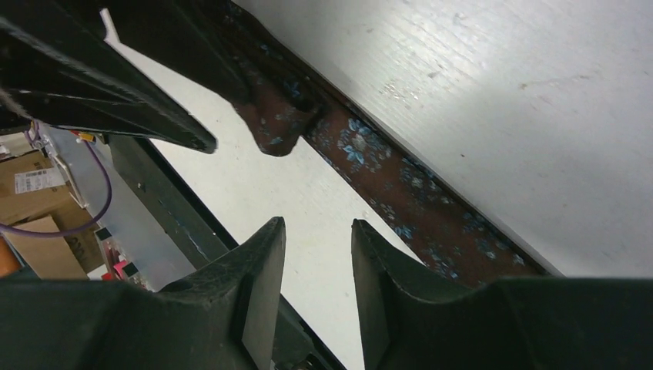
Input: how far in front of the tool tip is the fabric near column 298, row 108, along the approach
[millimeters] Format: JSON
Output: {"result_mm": 67}
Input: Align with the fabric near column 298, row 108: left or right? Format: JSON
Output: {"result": "left"}
